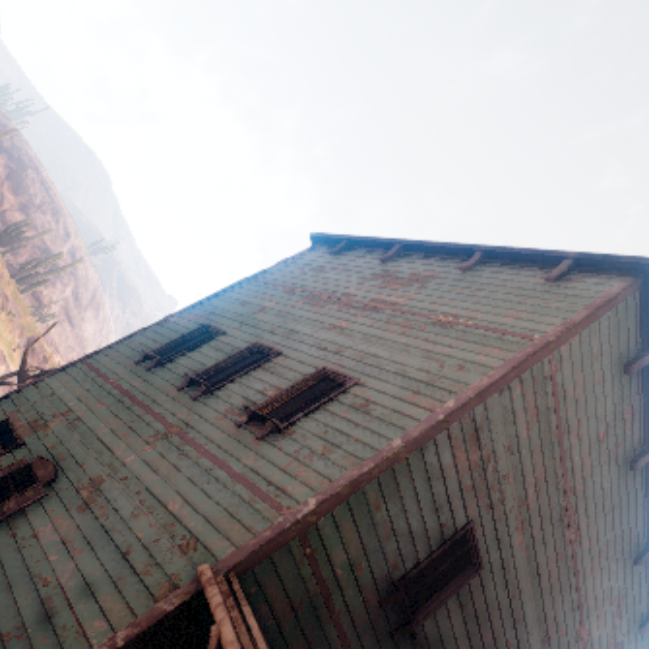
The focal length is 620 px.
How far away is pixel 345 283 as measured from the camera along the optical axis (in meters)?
12.1

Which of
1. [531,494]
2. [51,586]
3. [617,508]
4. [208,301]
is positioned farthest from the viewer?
[208,301]

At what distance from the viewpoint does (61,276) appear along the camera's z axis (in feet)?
212

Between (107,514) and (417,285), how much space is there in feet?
20.7

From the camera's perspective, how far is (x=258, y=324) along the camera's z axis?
447 inches

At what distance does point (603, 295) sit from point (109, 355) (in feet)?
28.9

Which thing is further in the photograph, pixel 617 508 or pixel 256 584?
pixel 617 508

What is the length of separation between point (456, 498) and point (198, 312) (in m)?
7.48

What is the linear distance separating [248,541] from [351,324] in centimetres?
495

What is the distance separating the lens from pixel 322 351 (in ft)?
31.1

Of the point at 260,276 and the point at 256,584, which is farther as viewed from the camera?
the point at 260,276

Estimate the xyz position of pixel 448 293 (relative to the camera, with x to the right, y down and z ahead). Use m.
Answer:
(2.04, -0.45, 10.17)

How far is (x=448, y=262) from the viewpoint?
11.5 meters

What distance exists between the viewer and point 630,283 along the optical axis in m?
8.57

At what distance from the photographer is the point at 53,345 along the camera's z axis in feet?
195

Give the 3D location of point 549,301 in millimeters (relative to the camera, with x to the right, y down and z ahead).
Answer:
(3204, -286, 8843)

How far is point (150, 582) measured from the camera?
5689mm

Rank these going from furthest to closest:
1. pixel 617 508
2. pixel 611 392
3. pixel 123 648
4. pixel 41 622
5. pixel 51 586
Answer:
pixel 617 508 → pixel 611 392 → pixel 51 586 → pixel 41 622 → pixel 123 648

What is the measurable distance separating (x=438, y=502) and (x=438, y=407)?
1.13 metres

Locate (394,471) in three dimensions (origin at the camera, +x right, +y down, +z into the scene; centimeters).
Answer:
(77, 162, 659)

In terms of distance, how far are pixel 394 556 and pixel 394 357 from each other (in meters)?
2.82

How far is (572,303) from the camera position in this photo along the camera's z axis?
8.57 metres
